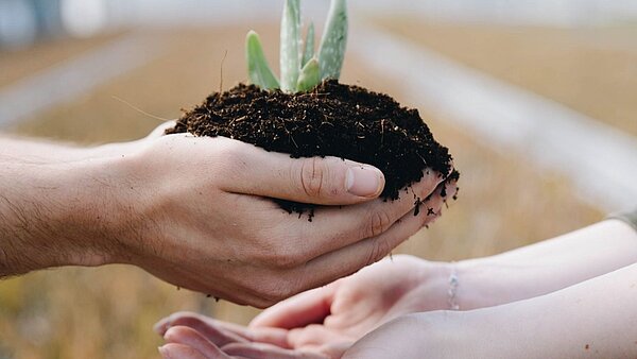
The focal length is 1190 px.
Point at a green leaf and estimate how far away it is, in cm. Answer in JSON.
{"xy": [258, 64], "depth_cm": 63.4}
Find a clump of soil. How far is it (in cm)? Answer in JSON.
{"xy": [326, 130], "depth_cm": 55.8}
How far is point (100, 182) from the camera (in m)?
0.567
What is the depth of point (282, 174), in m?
0.538
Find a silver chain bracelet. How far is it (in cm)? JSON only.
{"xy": [452, 289], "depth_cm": 68.7}
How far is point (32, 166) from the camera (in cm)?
59.4
